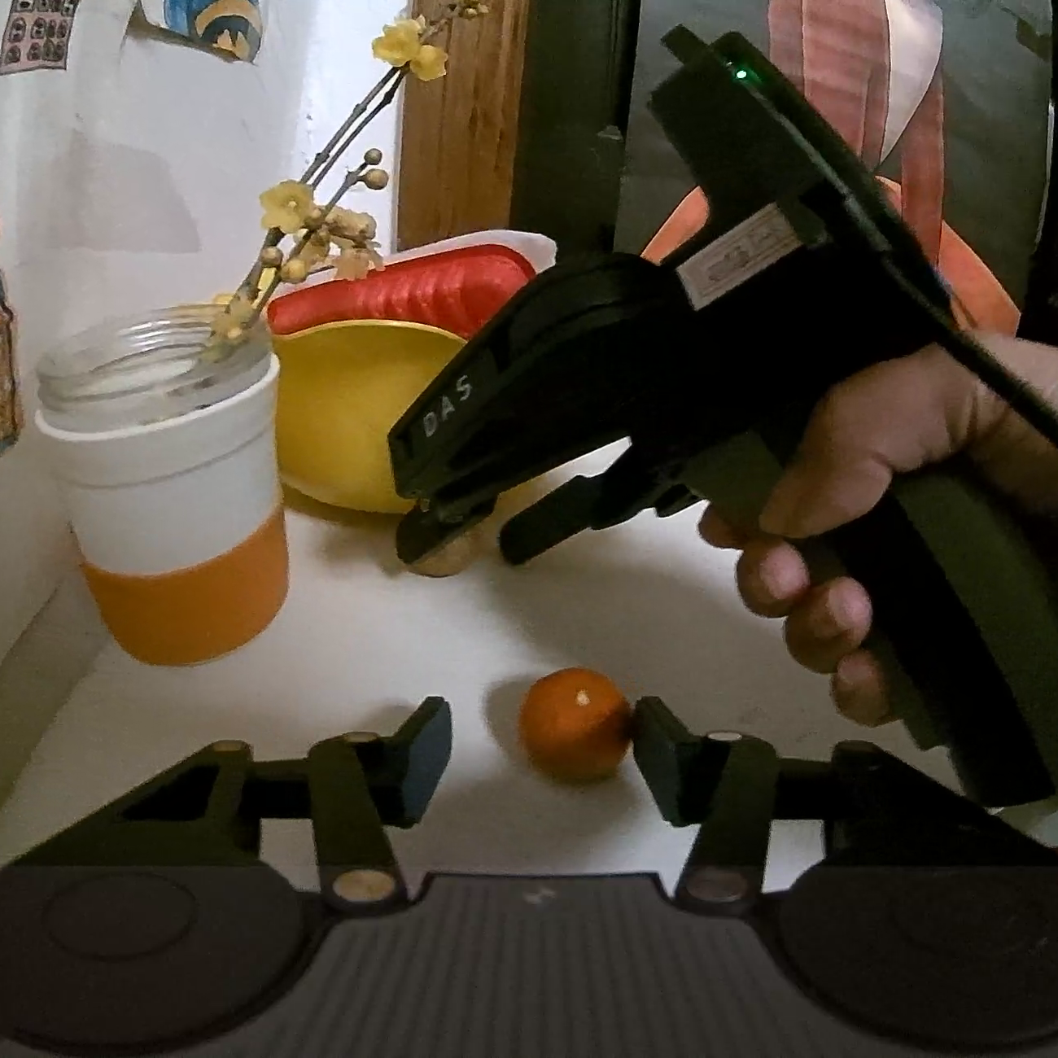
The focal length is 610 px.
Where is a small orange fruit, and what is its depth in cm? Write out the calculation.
Pixel: (574, 721)
Edge pixels: (575, 668), (575, 781)
Apparent size = 781 − 668 = 113 px
Real size ≈ 3.2 cm
Depth = focal length × real size ÷ apparent size = 610 × 3.2 ÷ 113 = 17.3 cm
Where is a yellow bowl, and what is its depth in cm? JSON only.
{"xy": [347, 380], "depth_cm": 19.8}
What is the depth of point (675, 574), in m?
0.259
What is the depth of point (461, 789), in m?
0.161
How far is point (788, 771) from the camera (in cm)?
9.3
